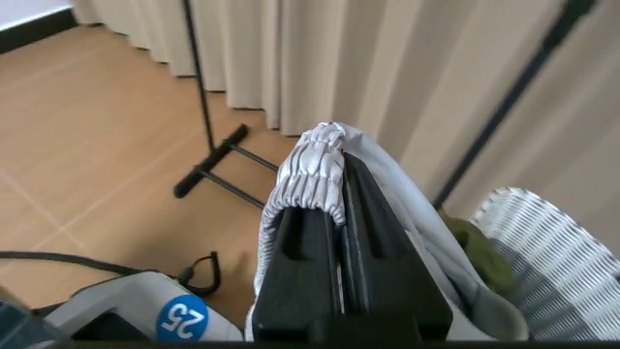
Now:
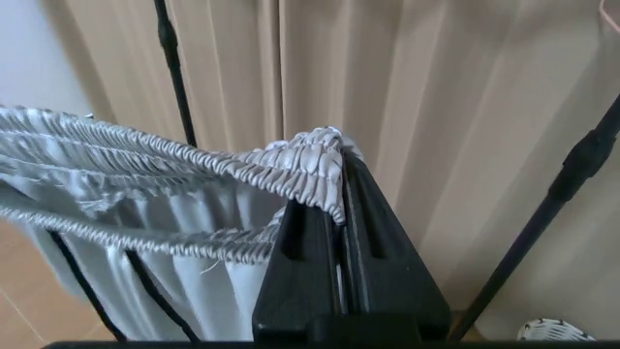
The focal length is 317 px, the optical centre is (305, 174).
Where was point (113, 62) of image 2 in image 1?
out of view
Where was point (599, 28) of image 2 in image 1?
out of view
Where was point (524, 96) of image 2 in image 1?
out of view
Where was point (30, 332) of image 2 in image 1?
[33, 200]
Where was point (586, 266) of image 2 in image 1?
[556, 161]
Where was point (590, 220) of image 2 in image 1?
[570, 113]
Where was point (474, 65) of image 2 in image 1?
out of view
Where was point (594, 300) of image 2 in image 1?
[556, 193]
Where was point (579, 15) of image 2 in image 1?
out of view
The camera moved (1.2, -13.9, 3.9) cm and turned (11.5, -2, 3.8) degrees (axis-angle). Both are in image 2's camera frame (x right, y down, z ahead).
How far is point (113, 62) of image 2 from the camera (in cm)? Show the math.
In image 1: out of view, so can't triangulate
Estimated depth ≈ 107.0 cm
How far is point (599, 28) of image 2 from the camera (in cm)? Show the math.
In image 1: out of view, so can't triangulate
Estimated depth ≈ 48.9 cm
